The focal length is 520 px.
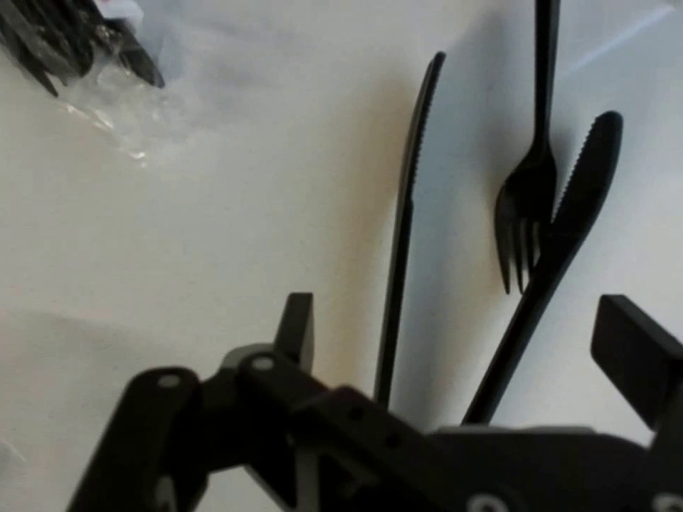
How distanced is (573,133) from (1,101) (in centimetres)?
21.4

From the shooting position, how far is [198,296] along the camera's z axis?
0.656 ft

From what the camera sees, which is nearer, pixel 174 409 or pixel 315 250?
pixel 174 409

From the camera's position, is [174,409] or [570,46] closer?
[174,409]

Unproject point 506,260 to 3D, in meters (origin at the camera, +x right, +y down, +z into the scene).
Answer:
(0.066, 0.002, 0.208)

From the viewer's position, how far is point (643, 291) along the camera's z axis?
0.709 feet

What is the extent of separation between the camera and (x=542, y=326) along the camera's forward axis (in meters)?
0.213

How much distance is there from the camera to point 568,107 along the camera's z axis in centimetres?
20.6

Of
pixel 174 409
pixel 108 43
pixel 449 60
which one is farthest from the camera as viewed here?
pixel 449 60

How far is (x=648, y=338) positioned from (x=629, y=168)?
110 mm

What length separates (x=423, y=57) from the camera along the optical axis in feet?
0.661

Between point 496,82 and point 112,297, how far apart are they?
0.169 m

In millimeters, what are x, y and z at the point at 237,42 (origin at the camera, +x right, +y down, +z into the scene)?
(-39, -79, 195)

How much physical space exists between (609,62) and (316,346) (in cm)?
16.3

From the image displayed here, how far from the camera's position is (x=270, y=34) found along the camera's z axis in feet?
0.643

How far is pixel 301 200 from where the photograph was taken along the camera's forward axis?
20.1cm

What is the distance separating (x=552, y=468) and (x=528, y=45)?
0.565ft

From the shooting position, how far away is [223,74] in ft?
0.641

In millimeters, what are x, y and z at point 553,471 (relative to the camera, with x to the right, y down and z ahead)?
(35, 36, 86)

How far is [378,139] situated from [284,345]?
10.5 cm

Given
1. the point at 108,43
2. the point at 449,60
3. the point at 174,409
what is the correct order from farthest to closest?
the point at 449,60, the point at 108,43, the point at 174,409

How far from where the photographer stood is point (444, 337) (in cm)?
20.9
